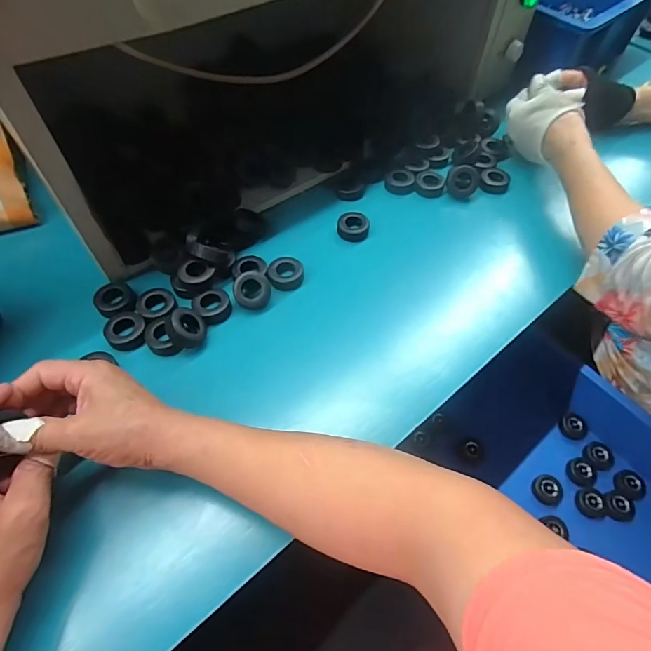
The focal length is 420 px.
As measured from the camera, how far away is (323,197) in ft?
1.768

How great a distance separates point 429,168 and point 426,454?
0.395m

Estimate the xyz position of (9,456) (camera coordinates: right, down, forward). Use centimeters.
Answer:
(-22.0, 9.1, 29.6)

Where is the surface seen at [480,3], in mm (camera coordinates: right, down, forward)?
(200, -415, 547)

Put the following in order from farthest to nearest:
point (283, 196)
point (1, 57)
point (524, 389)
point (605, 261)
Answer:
1. point (524, 389)
2. point (283, 196)
3. point (605, 261)
4. point (1, 57)

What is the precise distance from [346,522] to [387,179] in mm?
432

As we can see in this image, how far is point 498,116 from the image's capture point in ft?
2.040

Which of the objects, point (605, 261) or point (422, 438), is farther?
point (422, 438)

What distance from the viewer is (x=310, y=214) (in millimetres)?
521

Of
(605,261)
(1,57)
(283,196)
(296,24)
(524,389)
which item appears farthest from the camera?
(296,24)

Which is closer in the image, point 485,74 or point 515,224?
point 515,224

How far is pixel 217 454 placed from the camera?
297 millimetres

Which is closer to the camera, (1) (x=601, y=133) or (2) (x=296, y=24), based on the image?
(1) (x=601, y=133)

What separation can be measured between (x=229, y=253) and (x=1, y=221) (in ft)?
0.896

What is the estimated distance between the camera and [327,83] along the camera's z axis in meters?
0.575

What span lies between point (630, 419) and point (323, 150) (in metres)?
0.570

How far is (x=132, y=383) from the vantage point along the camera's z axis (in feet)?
1.034

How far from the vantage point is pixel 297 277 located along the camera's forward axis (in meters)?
0.457

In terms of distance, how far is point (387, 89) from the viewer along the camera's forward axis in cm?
60.0

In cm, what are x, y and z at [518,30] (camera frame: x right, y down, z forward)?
(29.2, -44.5, 64.1)

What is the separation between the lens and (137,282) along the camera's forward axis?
45.2cm

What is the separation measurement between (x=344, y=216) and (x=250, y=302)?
0.163 metres

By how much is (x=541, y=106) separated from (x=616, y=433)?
0.470 m
